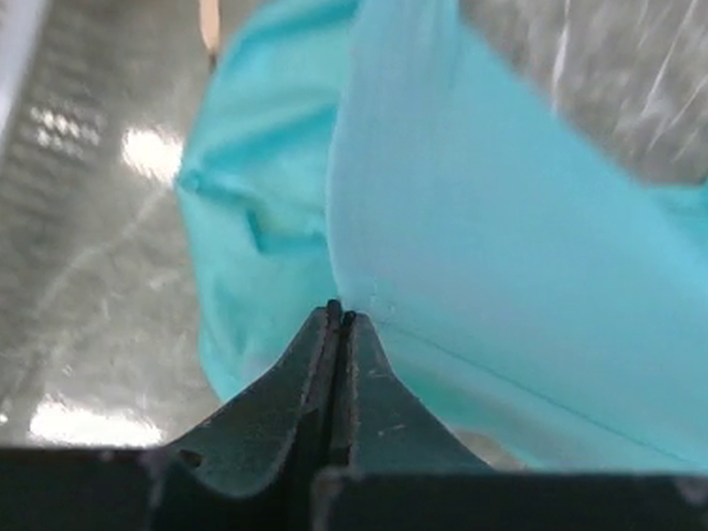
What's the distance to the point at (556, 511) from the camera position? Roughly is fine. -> Somewhere near 3 centimetres.
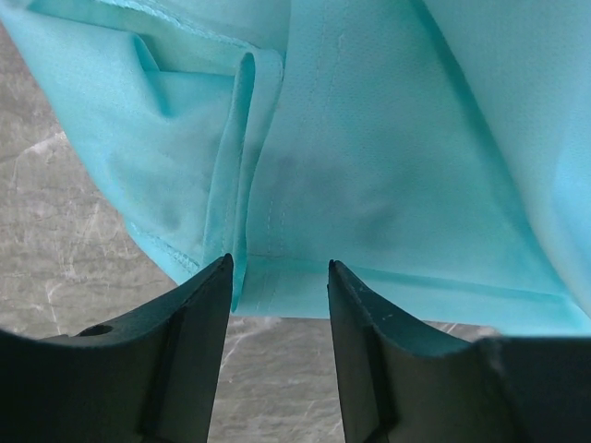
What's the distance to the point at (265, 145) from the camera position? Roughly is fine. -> Somewhere near 13 centimetres.
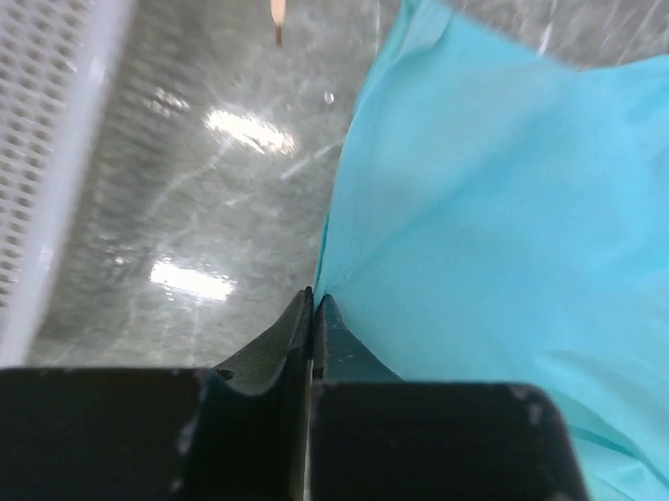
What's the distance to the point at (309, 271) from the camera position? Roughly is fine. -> Somewhere near 31 centimetres.
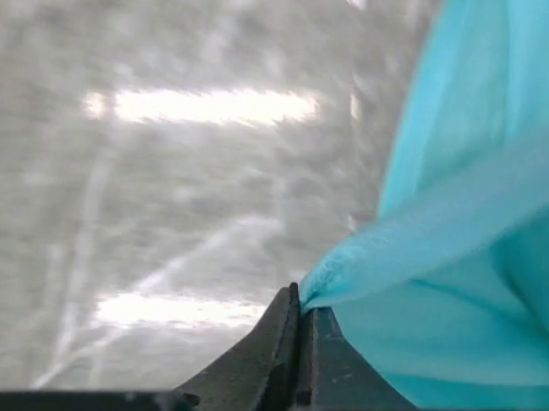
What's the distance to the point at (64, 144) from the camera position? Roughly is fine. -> Somewhere near 27 centimetres.
